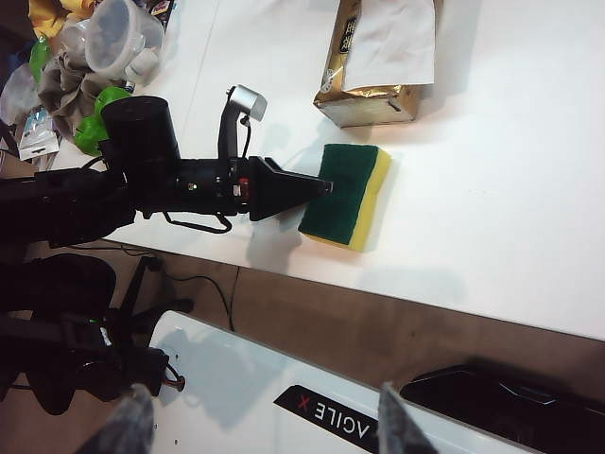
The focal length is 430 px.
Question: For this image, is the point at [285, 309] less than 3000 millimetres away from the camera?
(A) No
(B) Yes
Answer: B

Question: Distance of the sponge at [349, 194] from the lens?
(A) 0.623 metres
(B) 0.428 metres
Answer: B

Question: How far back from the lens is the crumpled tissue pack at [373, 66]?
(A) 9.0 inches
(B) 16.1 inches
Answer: B

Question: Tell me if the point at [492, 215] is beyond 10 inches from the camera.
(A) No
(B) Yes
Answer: B

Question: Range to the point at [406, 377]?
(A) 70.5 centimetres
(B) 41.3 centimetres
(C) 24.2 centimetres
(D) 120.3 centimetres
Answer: D

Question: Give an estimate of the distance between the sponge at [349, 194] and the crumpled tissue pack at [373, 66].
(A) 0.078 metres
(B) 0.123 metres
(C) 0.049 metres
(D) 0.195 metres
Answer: B

